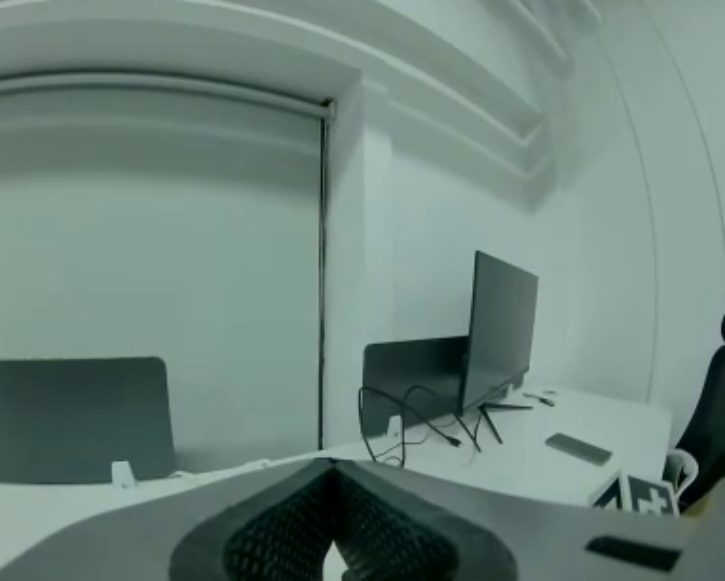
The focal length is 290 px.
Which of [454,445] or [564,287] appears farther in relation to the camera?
[564,287]

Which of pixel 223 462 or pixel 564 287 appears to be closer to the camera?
pixel 223 462

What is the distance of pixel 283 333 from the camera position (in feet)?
2.73

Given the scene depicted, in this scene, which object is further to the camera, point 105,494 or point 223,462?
point 223,462

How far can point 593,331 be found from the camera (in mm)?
1100

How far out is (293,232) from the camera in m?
0.86

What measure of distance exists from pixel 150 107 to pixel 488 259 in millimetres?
1003

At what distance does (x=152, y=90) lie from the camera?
635mm

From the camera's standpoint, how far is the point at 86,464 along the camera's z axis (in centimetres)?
32.5

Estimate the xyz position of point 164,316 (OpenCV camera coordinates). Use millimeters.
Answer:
(-525, 60, 653)

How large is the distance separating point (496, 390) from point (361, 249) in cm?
54.1

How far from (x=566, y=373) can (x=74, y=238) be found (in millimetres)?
1874

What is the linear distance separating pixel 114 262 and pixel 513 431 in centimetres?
118.0

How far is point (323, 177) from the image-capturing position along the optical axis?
3.036 feet

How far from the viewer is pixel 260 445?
767mm

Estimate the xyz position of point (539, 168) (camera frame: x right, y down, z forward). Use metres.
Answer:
(0.892, -0.623, 1.297)

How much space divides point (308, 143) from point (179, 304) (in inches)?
25.86

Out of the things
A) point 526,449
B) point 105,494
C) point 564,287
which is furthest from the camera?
point 564,287

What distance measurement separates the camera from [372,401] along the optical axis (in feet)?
2.17

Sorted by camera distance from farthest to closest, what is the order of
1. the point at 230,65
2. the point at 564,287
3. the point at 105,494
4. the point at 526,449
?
the point at 564,287 → the point at 230,65 → the point at 526,449 → the point at 105,494

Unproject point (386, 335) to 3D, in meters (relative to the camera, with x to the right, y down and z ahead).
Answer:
(0.064, 0.119, 0.756)

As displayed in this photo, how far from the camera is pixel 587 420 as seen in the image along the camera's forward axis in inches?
29.33

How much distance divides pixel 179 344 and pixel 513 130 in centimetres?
169.2
